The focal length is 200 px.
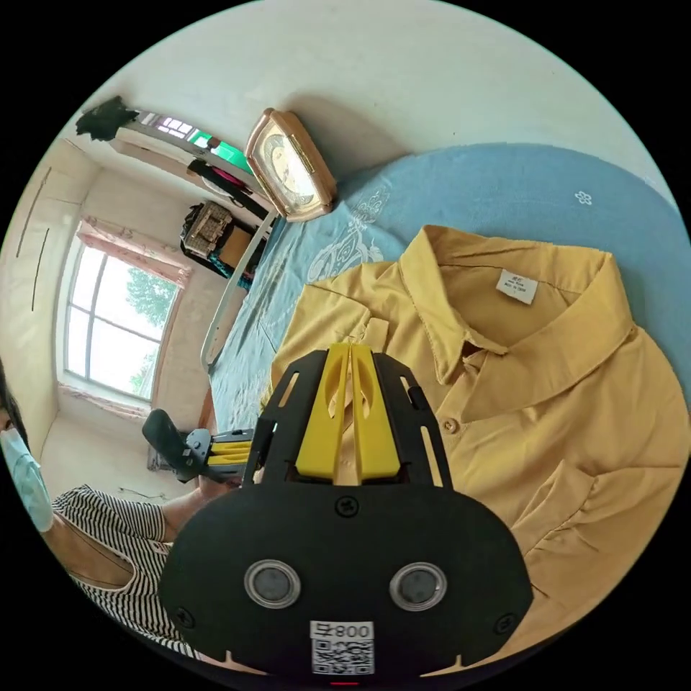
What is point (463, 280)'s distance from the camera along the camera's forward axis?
0.640 ft

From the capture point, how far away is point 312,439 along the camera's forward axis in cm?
6.7

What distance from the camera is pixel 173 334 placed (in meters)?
2.440

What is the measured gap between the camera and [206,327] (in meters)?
2.743

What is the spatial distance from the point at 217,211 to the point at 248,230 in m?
0.487

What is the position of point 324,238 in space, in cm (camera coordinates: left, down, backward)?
(6.3, -30.2, -49.4)

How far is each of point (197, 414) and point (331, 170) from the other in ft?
14.185

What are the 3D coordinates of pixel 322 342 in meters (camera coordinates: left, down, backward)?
(0.042, -0.014, -0.336)

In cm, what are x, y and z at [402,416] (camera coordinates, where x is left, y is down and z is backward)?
(-2.2, 2.6, -7.5)

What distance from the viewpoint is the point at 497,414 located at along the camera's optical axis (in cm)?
12.3

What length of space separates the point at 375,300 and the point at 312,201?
0.521 m

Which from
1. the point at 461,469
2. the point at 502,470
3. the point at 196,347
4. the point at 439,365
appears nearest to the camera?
the point at 502,470

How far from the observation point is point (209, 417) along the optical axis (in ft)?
10.458

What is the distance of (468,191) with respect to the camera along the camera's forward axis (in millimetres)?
211

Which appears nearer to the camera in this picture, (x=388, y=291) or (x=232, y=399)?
(x=388, y=291)

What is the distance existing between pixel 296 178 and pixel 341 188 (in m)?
0.156

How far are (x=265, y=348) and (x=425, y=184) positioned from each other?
0.542 m

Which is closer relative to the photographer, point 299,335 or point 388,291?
point 388,291

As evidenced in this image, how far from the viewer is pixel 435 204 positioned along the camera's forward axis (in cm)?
25.3

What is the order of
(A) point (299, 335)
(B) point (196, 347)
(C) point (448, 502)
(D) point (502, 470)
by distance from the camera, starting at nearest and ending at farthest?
(C) point (448, 502) < (D) point (502, 470) < (A) point (299, 335) < (B) point (196, 347)

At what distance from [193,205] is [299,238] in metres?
2.189

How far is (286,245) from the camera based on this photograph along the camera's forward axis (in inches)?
27.64

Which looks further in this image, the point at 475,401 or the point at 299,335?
the point at 299,335
